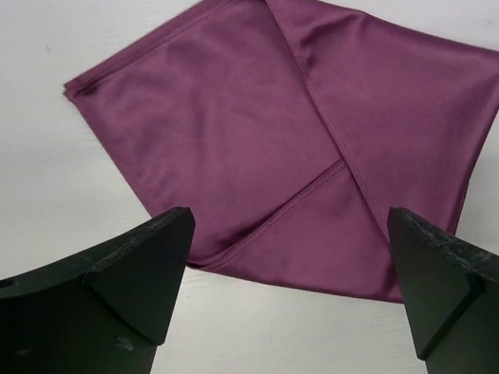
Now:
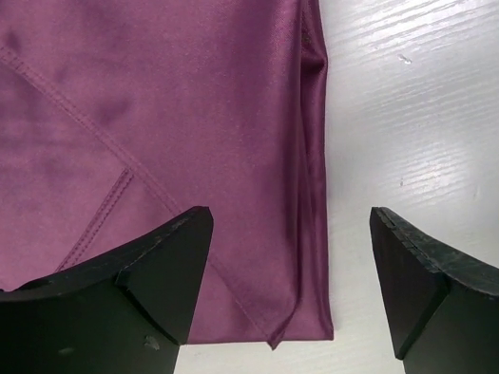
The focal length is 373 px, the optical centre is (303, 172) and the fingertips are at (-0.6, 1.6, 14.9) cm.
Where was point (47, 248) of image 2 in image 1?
[260, 201]
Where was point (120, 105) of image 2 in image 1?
[356, 115]
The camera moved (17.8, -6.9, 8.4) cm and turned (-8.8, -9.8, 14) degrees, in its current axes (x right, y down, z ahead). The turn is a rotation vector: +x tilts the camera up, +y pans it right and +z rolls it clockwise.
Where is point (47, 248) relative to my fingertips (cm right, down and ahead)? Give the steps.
In image 1: (260, 201)
Lens distortion: small
Corrected for the turn = (260, 201) rotated by (8.8, 9.8, -14) degrees = (325, 146)
Shift in x = 325 − 47 = 278 px
Pixels from centre = 325 − 303 = 22 px
Depth = (focal length × move right − pixels from centre × move ahead) / shift = (373 × 17.8 − 22 × 8.4) / 278 = (6639.4 − 184.8) / 278 = 6454.6 / 278 = 23.2 cm
Right of the camera ≈ -16.1 cm
Down from the camera ≈ 4.8 cm
Offset = (right, down, depth) − fingertips = (-16.1, 4.8, 23.2) − (-0.6, 1.6, 14.9) = (-15.5, 3.2, 8.3) cm
Would closing now pinch that exact spot? no
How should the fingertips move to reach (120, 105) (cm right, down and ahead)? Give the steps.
In image 1: (356, 115)
Lens distortion: small
Corrected for the turn = (356, 115) rotated by (8.8, 9.8, -14) degrees = (402, 31)
Shift in x = 402 − 120 = 282 px
Pixels from centre = 402 − 303 = 99 px
Depth = (focal length × move right − pixels from centre × move ahead) / shift = (373 × 17.8 − 99 × 8.4) / 282 = (6639.4 − 831.6) / 282 = 5807.8 / 282 = 20.6 cm
Right of the camera = (x − centre x) × depth / focal length = (120 − 303) × 20.6 / 373 = -10.1 cm
Down from the camera = (y − centre y) × depth / focal length = (105 − 172) × 20.6 / 373 = -3.7 cm
Offset = (right, down, depth) − fingertips = (-10.1, -3.7, 20.6) − (-0.6, 1.6, 14.9) = (-9.5, -5.3, 5.7) cm
Would closing now pinch that exact spot? no
